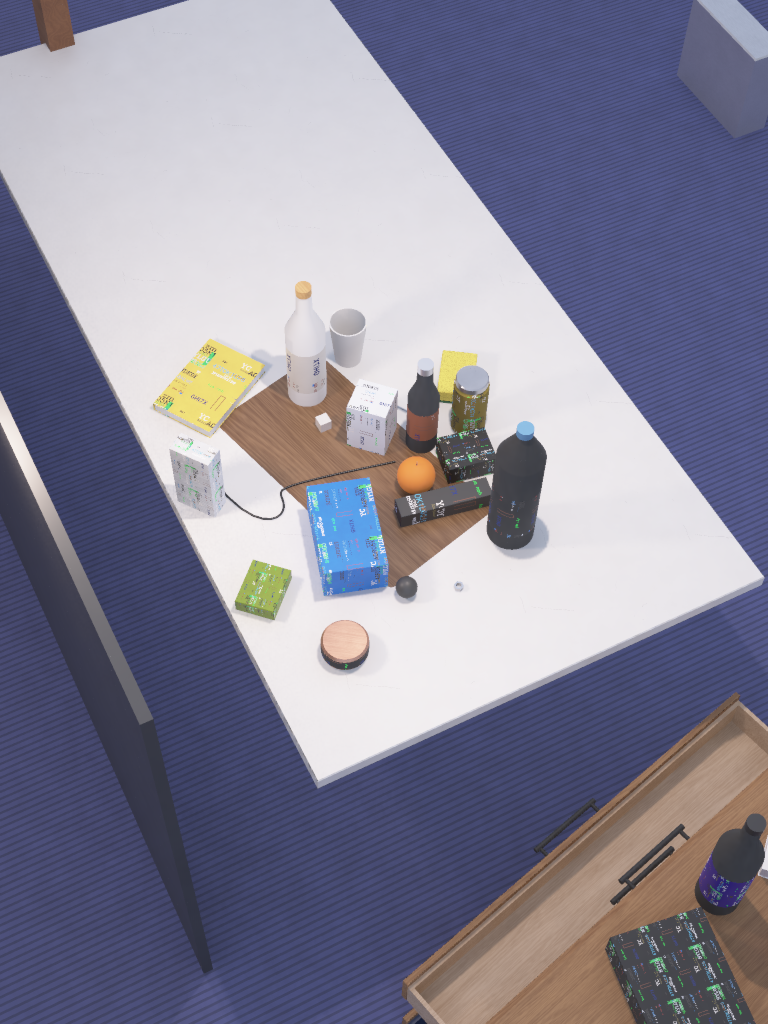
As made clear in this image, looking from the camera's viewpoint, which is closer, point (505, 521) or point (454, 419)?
point (505, 521)

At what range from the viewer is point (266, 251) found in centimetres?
322.9

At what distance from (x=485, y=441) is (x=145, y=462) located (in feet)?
3.582

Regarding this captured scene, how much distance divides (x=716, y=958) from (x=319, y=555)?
0.944m

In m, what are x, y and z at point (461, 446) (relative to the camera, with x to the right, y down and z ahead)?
(0.146, -0.123, 2.892)

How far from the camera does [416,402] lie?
9.258ft

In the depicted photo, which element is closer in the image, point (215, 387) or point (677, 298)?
point (215, 387)

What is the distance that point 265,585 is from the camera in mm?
2735

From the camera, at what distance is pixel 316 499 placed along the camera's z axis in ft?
9.134

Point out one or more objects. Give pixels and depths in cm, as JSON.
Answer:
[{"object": "box", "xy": [347, 536], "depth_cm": 274.0}]

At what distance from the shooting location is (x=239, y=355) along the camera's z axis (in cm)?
304.2

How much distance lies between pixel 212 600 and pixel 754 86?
6.850ft

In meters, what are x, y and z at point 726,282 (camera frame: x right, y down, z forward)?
(0.901, -0.604, 4.040)

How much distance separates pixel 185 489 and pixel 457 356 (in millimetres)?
613

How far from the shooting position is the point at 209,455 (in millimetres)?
2723

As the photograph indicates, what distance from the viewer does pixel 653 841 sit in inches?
115.50

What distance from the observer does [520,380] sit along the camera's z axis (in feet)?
9.991

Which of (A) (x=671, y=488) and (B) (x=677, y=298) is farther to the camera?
(B) (x=677, y=298)
